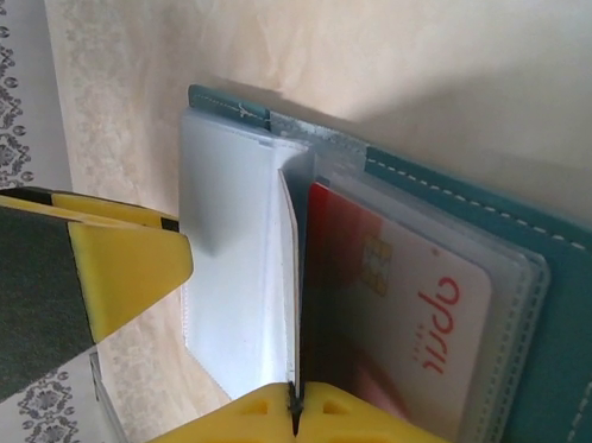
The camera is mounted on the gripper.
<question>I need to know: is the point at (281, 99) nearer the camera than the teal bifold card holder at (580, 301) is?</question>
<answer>No.</answer>
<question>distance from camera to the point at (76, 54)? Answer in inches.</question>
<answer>It's 15.6 in away.</answer>
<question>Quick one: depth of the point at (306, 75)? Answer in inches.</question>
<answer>Roughly 4.8 in from the viewpoint.</answer>
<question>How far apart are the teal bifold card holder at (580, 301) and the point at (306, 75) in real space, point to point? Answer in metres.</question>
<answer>~0.084 m</answer>
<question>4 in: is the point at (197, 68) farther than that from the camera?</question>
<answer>Yes.</answer>
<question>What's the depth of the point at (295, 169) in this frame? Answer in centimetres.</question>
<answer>Depth: 12.0 cm.</answer>
